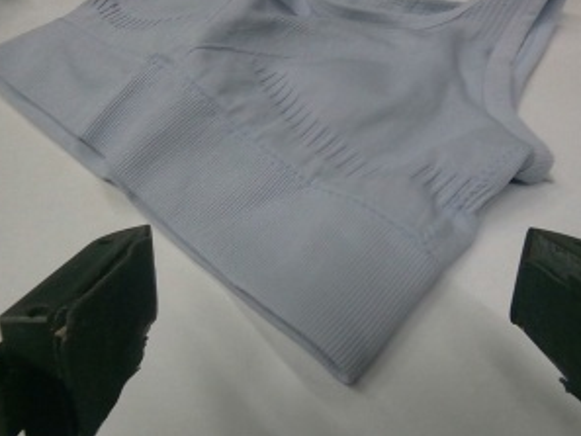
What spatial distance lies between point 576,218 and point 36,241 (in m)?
0.23

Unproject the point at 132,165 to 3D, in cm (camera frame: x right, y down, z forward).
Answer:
(-7.3, -2.4, 19.7)

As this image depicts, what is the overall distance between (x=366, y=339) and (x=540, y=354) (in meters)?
0.06

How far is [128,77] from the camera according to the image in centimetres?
23.1

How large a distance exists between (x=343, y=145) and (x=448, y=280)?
79mm

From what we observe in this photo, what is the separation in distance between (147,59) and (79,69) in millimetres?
56

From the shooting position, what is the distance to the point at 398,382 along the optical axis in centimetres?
13.6

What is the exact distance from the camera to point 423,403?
13.2 cm

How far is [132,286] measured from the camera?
8.0cm

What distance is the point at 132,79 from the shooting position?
8.95 inches

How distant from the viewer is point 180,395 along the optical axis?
0.14 meters

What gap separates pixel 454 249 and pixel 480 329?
1.24 inches

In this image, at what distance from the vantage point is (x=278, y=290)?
0.14 m

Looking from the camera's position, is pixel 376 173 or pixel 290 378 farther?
pixel 376 173

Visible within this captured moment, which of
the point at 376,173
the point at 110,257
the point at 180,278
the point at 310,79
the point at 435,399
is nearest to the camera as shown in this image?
the point at 110,257

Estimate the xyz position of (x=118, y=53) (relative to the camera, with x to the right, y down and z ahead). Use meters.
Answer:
(-0.103, -0.099, 0.255)

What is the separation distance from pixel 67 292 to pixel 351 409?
0.321 ft

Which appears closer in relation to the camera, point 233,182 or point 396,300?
point 396,300

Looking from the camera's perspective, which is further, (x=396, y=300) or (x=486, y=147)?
(x=486, y=147)

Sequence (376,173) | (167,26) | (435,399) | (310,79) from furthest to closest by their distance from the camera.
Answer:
(167,26), (310,79), (376,173), (435,399)

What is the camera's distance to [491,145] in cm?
19.7

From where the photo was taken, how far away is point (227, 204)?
0.585ft

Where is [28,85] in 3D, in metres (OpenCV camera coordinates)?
(-0.166, -0.084, 0.269)
